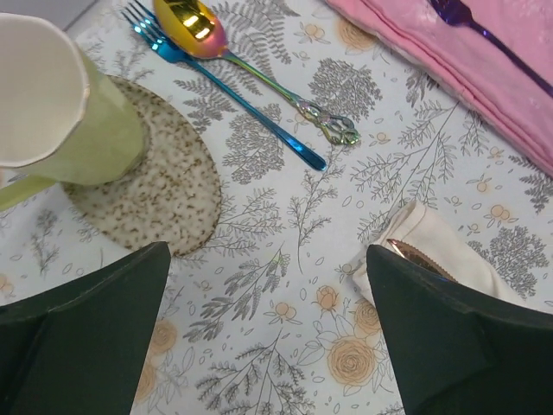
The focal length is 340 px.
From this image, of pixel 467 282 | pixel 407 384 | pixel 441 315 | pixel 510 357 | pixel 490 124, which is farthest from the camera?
pixel 490 124

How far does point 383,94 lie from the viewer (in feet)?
0.970

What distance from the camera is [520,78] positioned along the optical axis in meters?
0.291

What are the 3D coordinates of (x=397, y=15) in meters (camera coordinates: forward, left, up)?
(0.288, -0.110, 0.168)

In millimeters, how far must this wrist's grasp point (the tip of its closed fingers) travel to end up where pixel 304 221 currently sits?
142

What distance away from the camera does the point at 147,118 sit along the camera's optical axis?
288 millimetres

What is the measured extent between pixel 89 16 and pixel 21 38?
0.143 meters

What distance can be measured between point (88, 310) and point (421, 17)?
0.333 meters

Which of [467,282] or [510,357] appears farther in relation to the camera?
[467,282]

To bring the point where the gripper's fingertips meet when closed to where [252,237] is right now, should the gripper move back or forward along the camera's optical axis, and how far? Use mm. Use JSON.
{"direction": "forward", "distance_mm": 137}

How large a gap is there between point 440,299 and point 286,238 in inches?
7.97

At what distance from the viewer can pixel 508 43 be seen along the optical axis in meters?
0.294

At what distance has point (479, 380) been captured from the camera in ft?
0.229

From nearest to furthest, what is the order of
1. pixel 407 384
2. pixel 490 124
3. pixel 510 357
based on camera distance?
pixel 510 357, pixel 407 384, pixel 490 124

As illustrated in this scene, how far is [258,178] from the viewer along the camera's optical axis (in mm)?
290

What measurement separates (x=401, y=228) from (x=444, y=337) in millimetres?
198

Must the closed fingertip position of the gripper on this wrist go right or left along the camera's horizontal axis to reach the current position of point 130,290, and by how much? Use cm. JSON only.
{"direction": "left", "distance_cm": 4.4}

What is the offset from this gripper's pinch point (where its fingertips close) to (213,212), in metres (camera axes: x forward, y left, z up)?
(0.130, 0.045, 0.017)

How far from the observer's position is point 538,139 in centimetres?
27.4

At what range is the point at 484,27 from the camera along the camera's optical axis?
295 millimetres

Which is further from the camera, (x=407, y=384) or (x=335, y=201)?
(x=335, y=201)

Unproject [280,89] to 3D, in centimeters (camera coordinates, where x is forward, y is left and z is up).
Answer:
(29.1, -0.9, 10.4)

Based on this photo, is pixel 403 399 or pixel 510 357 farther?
pixel 403 399

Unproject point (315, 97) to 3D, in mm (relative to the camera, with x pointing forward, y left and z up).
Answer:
(295, -40, 99)

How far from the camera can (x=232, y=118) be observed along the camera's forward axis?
29.4 cm

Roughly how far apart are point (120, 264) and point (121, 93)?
6.23 inches

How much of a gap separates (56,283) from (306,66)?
28.4 cm
